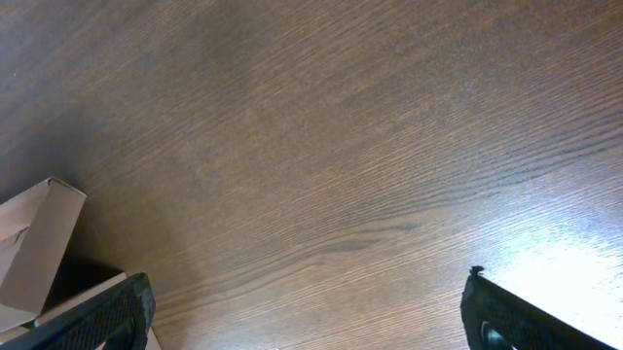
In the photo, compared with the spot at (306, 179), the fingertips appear lower.
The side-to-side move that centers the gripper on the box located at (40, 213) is 26.6cm left.
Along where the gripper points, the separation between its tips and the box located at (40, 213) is 19.1cm.
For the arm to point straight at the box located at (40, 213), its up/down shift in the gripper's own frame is 9.3cm down.
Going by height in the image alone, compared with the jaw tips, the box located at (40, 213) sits higher.
